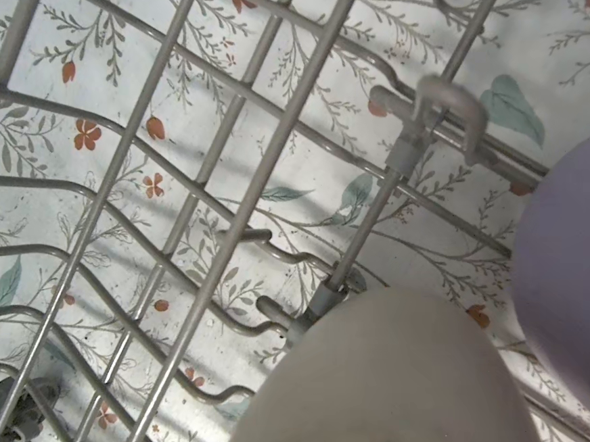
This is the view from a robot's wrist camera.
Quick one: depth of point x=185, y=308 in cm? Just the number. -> 23.4
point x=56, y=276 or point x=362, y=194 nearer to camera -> point x=362, y=194
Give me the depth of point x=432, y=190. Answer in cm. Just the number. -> 19.2
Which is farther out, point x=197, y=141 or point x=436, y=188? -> point x=197, y=141
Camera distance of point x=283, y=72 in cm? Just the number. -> 21.6
